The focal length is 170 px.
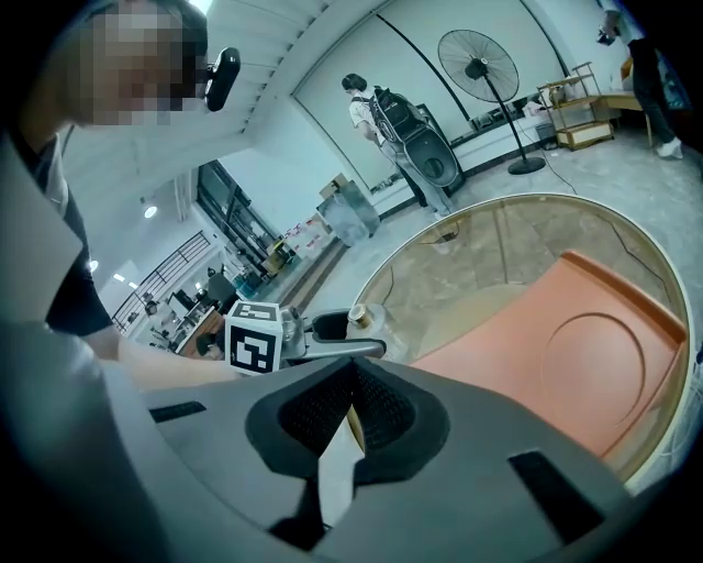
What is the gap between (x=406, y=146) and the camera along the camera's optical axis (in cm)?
99.3

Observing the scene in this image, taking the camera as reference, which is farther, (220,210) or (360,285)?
(220,210)

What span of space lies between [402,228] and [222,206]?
6.278 meters

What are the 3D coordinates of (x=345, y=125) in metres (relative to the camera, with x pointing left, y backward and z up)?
(0.115, -2.017, 2.294)

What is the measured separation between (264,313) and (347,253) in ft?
7.782

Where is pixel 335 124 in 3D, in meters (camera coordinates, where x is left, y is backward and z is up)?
(0.271, -2.043, 2.357)

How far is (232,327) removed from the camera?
0.148 metres

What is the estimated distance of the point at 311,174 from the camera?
263.5 centimetres

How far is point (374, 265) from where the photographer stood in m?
1.641

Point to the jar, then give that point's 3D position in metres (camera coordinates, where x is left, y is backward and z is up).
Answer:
(366, 320), at (-0.018, -0.218, -0.060)

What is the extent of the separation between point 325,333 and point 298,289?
7.119ft

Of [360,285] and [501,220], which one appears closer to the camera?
[501,220]

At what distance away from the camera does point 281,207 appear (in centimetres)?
342.0

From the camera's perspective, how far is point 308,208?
3.185 m

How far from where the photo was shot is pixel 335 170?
2451mm

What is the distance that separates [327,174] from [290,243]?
1.423 metres

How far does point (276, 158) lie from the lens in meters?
2.614

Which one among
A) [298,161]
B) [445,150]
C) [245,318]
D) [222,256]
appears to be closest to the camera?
[245,318]
